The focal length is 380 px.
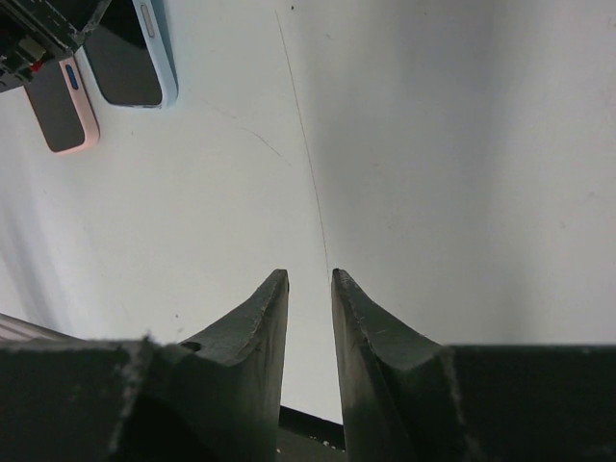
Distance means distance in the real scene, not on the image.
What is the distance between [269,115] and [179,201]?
0.12m

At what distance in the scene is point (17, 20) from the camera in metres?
0.17

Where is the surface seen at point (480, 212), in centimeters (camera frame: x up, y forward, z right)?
(0.8, 18.5, 8.4)

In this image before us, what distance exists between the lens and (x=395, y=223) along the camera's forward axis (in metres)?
0.21

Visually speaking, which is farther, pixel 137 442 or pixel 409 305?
pixel 409 305

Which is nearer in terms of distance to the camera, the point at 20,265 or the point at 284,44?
the point at 284,44

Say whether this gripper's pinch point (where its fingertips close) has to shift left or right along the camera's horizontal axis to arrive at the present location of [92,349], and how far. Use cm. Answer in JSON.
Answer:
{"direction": "left", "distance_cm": 1.9}

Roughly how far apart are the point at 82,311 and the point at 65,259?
0.227ft

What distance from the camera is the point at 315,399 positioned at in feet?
0.97

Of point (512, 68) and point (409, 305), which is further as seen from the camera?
point (409, 305)

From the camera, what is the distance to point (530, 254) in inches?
7.10

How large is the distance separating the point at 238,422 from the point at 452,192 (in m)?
0.16

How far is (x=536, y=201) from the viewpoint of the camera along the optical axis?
0.17m

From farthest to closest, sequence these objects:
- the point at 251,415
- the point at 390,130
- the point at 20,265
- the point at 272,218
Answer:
the point at 20,265 → the point at 272,218 → the point at 390,130 → the point at 251,415

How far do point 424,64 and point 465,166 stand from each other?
0.05 metres

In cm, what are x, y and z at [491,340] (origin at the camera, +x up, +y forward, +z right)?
(-6.1, 20.5, 10.0)

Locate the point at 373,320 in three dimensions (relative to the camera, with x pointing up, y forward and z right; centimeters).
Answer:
(-2.2, 9.1, 1.5)

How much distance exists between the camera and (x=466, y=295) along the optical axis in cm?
20.4

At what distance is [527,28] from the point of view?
0.497 feet

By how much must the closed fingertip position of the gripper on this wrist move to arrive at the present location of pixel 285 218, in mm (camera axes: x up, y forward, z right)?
(24, 99, -15)

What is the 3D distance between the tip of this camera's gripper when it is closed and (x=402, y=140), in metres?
0.09

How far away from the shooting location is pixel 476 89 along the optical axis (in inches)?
6.60

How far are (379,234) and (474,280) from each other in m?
0.06

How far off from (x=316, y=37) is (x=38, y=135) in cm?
33.1

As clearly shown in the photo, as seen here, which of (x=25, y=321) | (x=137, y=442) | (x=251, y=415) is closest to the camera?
(x=137, y=442)

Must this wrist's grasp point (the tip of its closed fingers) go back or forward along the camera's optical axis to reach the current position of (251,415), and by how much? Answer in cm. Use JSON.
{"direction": "back", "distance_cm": 8.7}

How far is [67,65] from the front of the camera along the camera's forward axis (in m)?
0.29
